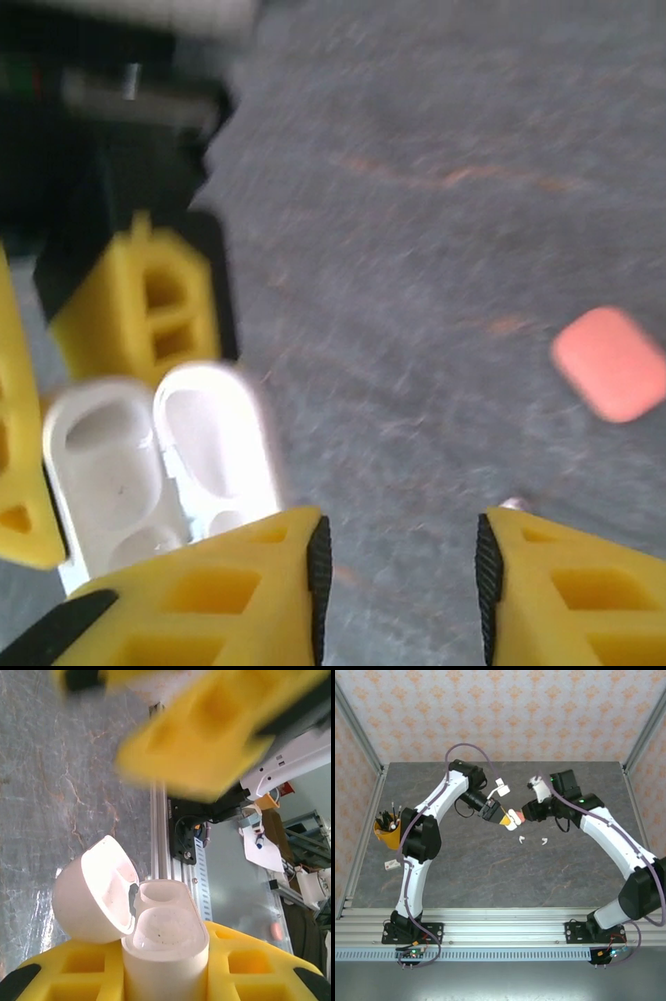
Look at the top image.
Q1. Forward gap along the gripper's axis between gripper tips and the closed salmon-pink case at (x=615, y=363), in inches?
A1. 7.0 in.

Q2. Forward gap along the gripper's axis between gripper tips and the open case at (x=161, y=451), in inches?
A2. 0.8 in.

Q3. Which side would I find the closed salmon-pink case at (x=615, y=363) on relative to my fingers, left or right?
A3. It's right for the closed salmon-pink case at (x=615, y=363).

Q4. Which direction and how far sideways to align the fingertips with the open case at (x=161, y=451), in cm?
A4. Roughly 5.0 cm left.

